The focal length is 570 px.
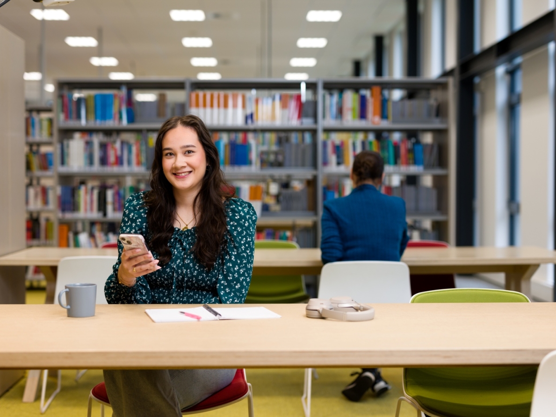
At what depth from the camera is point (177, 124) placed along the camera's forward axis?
1.99 m

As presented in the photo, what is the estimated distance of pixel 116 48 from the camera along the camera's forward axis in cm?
1013

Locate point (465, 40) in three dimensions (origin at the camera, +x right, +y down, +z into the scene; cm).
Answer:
(215, -192, 650)

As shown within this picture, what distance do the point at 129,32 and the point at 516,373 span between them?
8662 mm

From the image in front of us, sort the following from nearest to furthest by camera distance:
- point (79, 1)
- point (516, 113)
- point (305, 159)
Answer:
point (305, 159), point (516, 113), point (79, 1)

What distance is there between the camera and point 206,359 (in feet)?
3.99

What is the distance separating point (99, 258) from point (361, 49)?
917cm

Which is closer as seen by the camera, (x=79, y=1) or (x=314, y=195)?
(x=314, y=195)

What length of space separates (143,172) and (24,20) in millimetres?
4870

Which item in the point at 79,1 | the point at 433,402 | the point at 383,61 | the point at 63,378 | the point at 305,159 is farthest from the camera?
the point at 383,61

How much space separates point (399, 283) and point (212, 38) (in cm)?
790

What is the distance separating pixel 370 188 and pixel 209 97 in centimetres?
250

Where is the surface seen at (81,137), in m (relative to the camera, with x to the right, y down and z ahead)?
(-1.83, -0.66, 5.25)

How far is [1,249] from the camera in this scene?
309cm

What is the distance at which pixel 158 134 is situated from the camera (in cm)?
202

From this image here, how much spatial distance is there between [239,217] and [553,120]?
4.24m

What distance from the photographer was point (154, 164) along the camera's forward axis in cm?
201

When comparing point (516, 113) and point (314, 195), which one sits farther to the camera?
point (516, 113)

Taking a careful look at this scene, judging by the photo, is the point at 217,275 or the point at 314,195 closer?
the point at 217,275

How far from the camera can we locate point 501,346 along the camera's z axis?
4.17ft

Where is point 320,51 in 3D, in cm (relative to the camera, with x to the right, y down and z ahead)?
(80, -295, 1063)

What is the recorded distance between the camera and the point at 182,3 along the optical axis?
7.64 meters

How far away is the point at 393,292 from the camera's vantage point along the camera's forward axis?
2.53 meters
